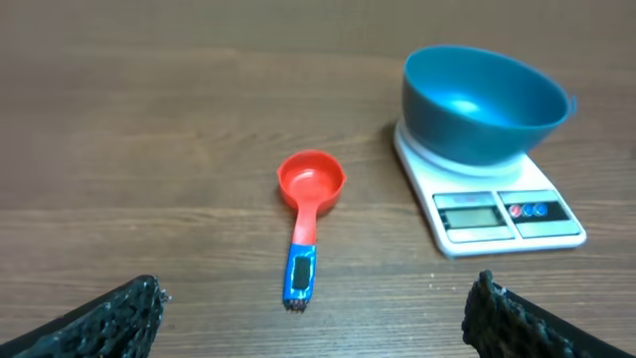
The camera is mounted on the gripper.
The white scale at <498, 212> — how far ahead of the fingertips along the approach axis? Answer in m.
0.202

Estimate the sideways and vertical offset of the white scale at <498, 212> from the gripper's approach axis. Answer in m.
right by 0.178, then down by 0.097

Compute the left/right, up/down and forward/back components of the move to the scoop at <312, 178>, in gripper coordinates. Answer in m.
left by 0.007, then down by 0.076, then forward by 0.234

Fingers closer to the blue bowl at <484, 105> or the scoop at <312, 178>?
scoop

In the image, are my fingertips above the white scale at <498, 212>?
no

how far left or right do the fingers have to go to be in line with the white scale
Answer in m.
right by 0.178

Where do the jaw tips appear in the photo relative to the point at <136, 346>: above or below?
above

